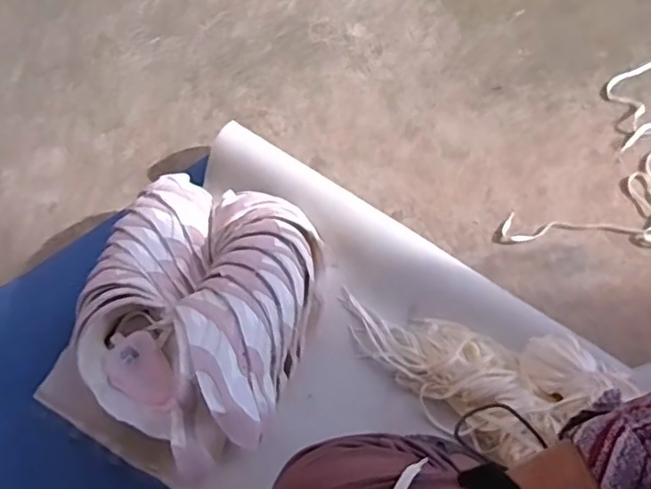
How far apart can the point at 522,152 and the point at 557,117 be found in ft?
0.422

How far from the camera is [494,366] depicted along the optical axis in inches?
33.60

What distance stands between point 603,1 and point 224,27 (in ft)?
2.832

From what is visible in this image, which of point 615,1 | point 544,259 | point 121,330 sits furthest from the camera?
point 615,1

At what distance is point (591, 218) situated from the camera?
3.489ft

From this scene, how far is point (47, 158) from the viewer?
125.3 centimetres

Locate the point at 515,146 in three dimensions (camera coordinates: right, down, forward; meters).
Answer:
(0.362, -0.185, 1.160)

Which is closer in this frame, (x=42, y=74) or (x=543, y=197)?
(x=543, y=197)

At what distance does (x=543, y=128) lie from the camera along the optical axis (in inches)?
47.30

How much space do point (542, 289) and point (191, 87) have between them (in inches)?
31.76

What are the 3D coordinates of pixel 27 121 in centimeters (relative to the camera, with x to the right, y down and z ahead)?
(-59.3, -24.4, 131.2)

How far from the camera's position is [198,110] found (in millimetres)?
1278

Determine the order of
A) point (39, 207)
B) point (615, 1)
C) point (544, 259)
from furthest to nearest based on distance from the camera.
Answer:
point (615, 1), point (39, 207), point (544, 259)

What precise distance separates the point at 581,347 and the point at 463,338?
164 millimetres

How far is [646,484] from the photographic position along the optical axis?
30.0 centimetres

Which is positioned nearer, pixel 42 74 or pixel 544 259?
pixel 544 259

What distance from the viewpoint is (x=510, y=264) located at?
1.015m

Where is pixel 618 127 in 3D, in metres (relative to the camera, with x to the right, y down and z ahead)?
(0.568, -0.225, 1.166)

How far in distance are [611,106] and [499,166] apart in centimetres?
29.4

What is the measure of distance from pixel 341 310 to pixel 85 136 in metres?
0.657

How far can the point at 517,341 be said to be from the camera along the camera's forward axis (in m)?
0.874

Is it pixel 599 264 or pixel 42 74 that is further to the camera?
pixel 42 74

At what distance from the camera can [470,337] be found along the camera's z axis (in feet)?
2.929
